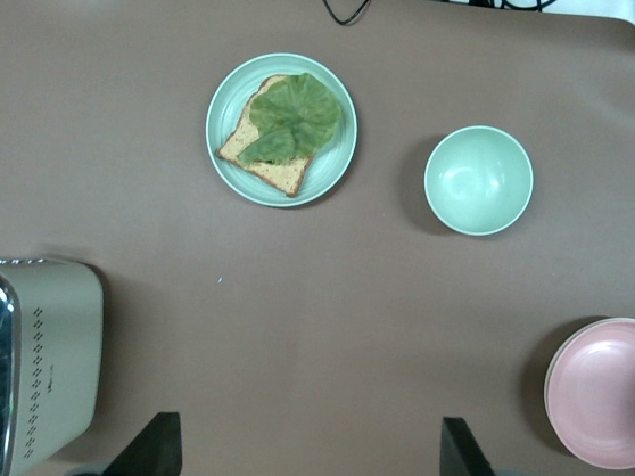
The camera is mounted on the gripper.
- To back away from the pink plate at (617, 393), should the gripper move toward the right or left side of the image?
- left
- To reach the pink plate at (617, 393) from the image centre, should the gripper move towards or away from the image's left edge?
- away from
